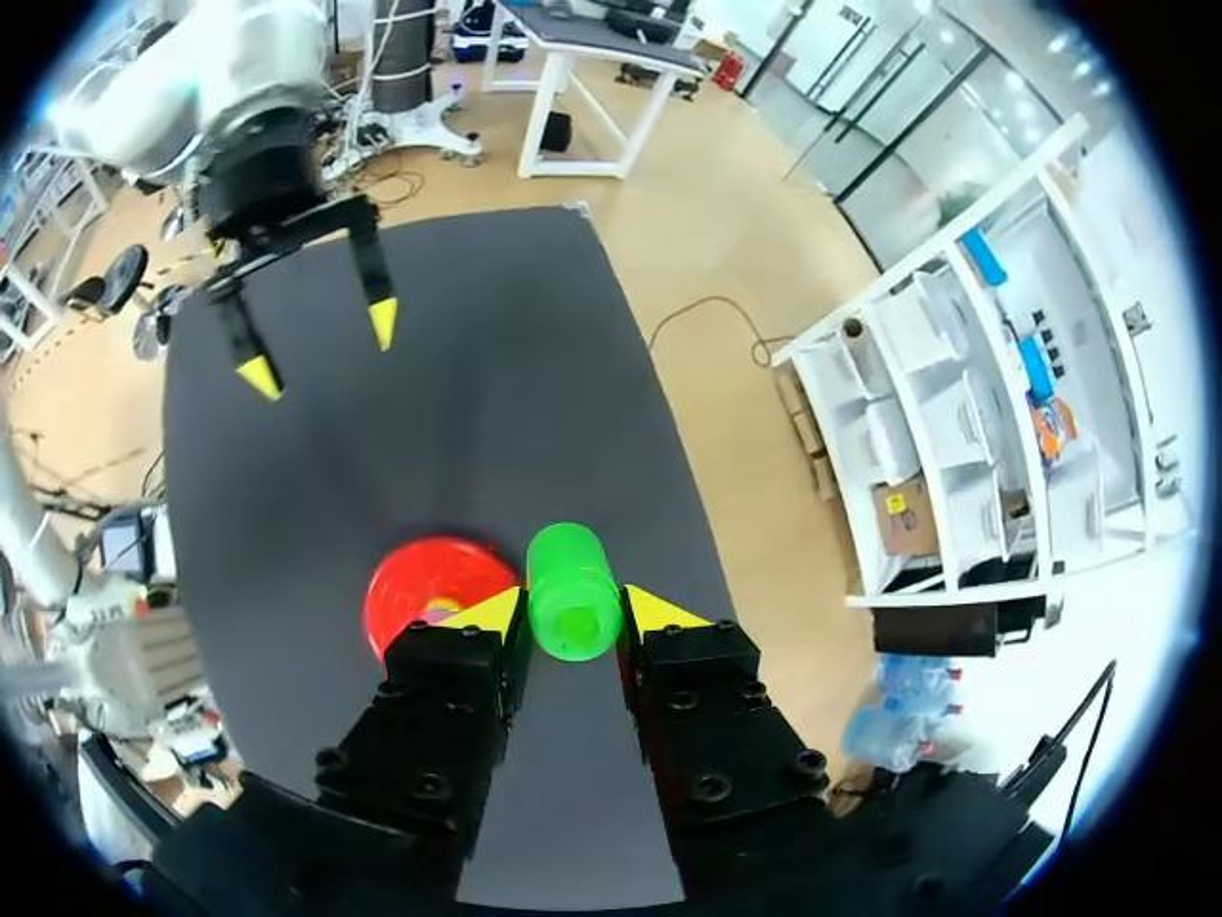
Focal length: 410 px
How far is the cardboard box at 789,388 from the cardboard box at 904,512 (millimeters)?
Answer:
Approximately 696 mm
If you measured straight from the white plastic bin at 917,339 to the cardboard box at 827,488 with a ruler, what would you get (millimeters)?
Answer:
Approximately 701 mm
